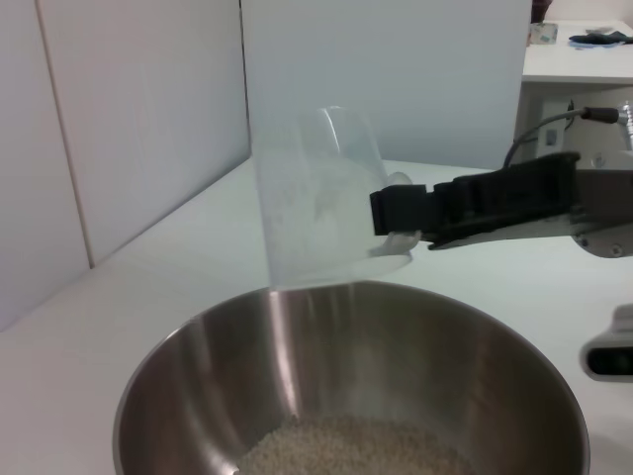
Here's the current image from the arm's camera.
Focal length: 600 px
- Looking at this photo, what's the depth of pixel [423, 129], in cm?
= 86.7
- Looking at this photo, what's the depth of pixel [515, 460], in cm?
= 32.5
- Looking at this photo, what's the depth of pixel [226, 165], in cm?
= 85.0
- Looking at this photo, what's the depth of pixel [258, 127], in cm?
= 90.6
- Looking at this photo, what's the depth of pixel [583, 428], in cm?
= 27.2
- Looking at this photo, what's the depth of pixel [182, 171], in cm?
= 73.5
